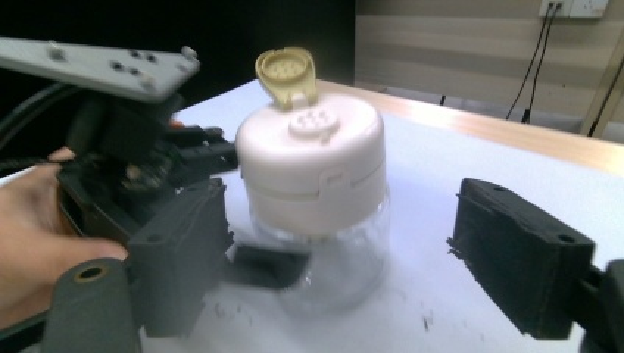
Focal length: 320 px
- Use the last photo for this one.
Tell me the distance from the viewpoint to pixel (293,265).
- 15.4cm
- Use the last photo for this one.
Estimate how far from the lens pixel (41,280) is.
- 13.6cm
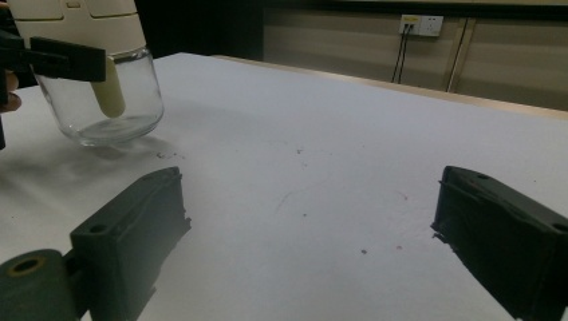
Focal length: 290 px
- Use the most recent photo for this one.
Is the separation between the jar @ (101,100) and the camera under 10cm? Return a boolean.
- False
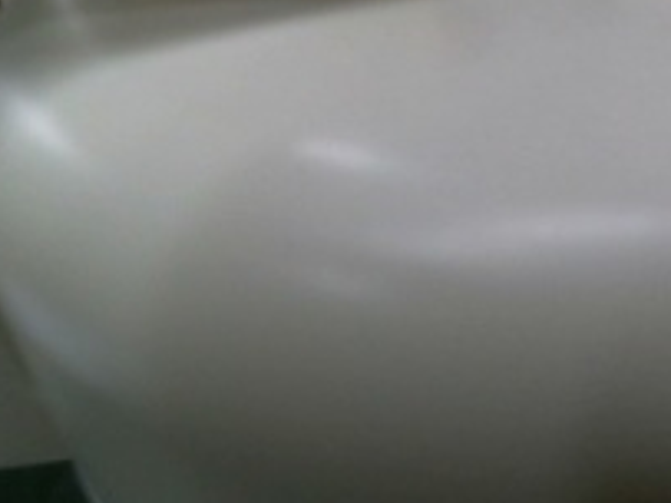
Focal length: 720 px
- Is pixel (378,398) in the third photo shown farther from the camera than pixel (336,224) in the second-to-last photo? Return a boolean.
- False
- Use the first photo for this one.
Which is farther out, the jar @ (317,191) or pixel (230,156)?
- Pixel (230,156)
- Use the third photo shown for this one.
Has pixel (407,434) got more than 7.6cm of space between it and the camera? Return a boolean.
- False
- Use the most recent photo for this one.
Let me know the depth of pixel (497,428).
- 4.4cm
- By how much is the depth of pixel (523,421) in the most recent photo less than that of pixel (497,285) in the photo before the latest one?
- 2.7cm
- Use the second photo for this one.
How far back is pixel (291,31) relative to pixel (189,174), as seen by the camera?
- 135.9cm
